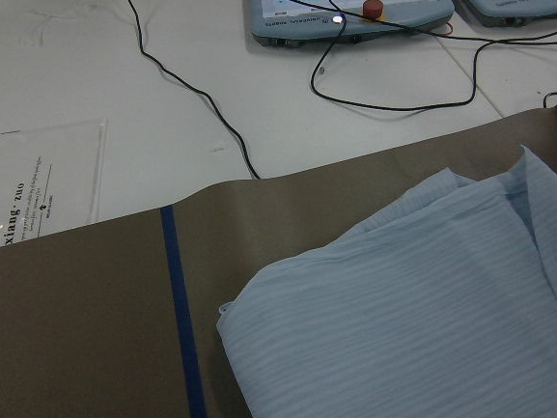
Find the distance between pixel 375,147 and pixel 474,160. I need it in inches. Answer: ~6.6 inches.
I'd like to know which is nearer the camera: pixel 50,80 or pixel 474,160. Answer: Pixel 474,160.
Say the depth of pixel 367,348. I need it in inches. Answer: ~11.6 inches.
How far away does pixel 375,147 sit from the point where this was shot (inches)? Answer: ~21.2 inches.
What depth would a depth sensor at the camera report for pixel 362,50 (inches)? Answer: ~25.4 inches.
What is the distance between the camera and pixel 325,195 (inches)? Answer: ~14.6 inches.
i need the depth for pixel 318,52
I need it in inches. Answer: ~25.6 inches.
